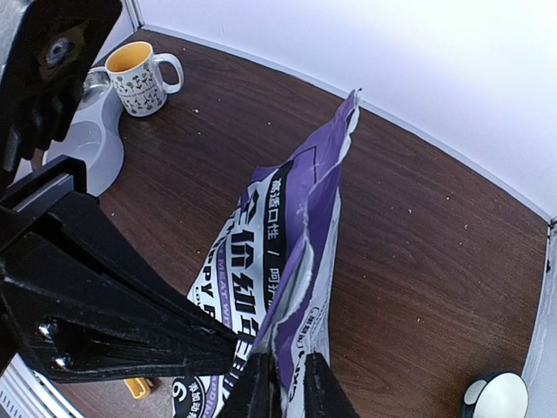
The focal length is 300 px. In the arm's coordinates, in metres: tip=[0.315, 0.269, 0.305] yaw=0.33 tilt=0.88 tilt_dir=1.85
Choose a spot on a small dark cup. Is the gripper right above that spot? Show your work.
Small dark cup: at (498, 395)
Going straight down, the gripper lands at: (287, 365)
Gap right in the image ≈ 0.316 m
Gap up in the image ≈ -0.112 m
Image right, in the arm's axes = (cos(yaw), sin(yaw)) = (cos(0.33), sin(0.33)) = (0.946, 0.324)
Image up, in the arm's axes = (-sin(yaw), cos(yaw)) = (-0.324, 0.946)
Move = gap right × image right + gap up × image up = 0.316 × (0.946, 0.324) + (-0.112) × (-0.324, 0.946) = (0.335, -0.004) m
Target = tip + move = (0.315, 0.269) + (0.335, -0.004) = (0.650, 0.265) m
Length of the move = √(0.335² + (-0.004)²) = 0.335 m
Lined up (within 0.02 m)? 0.335 ≥ 0.02, so no
